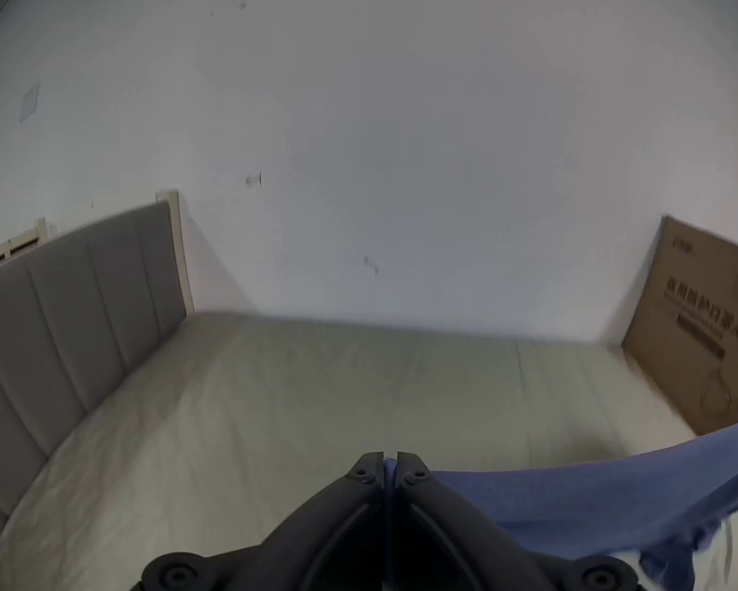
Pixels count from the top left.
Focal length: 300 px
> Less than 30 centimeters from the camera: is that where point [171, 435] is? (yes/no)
No
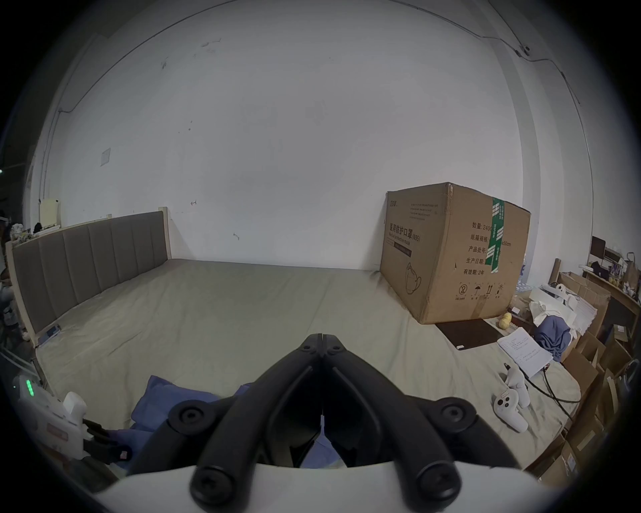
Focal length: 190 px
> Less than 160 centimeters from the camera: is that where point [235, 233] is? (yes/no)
Yes
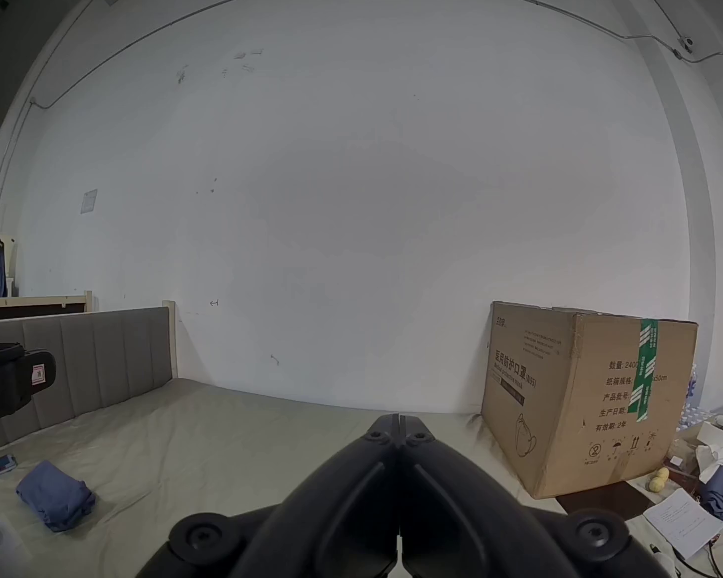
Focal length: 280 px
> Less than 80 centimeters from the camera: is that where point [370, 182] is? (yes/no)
No
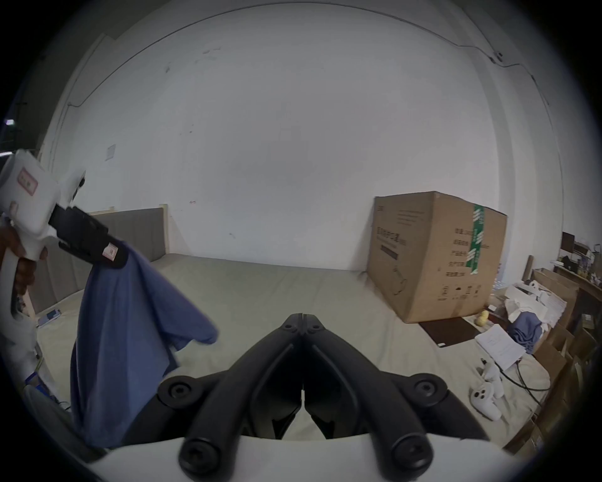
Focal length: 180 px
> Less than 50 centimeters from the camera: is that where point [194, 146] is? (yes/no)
No
